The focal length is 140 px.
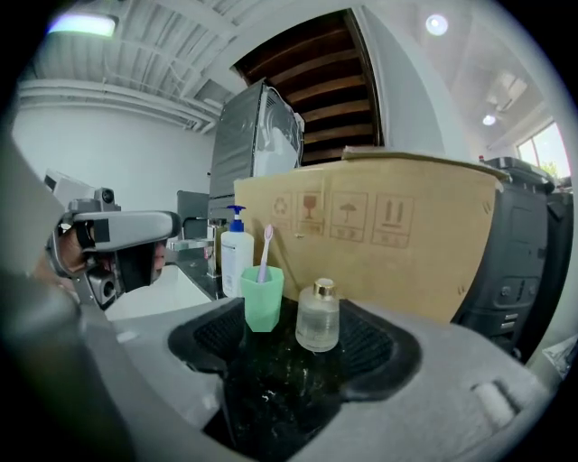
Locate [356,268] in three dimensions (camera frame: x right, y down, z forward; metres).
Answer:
(0.101, 0.060, 0.192)

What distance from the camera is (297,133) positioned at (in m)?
1.04

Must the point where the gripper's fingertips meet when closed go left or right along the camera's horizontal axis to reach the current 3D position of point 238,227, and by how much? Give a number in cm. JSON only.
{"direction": "left", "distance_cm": 9.8}

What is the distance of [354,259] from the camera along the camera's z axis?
19.2 cm

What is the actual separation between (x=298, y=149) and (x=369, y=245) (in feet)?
3.68

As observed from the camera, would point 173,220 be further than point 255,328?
No

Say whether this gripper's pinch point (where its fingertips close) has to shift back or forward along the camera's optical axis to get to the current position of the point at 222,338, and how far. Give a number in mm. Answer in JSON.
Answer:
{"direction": "back", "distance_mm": 47}

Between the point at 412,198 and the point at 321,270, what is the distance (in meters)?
0.18

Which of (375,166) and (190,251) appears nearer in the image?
(375,166)

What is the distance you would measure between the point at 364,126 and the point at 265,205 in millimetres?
1907

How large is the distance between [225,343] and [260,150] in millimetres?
878

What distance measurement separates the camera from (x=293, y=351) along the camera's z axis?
15.5cm

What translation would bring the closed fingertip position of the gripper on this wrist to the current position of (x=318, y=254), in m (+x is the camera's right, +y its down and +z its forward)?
(0.055, -0.011, 0.118)

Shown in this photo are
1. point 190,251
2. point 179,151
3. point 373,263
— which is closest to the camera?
point 373,263

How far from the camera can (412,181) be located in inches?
5.24

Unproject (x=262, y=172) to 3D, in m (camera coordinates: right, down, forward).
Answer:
(-0.156, -0.321, 0.731)

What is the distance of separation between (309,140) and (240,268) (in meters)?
2.05

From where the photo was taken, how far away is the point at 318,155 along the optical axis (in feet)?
6.43

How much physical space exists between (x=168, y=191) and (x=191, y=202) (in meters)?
0.42

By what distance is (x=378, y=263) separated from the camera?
17.3 cm

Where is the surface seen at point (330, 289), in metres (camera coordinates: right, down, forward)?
(0.047, 0.069, 0.146)

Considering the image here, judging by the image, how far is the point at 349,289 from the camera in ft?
0.66

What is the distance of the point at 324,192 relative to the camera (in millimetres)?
199

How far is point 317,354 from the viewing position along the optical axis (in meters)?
0.15

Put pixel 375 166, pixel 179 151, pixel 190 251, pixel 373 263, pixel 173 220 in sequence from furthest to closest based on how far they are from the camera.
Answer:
pixel 179 151
pixel 190 251
pixel 373 263
pixel 375 166
pixel 173 220

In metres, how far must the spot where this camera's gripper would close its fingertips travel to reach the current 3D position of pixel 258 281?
0.12

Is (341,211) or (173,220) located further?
(341,211)
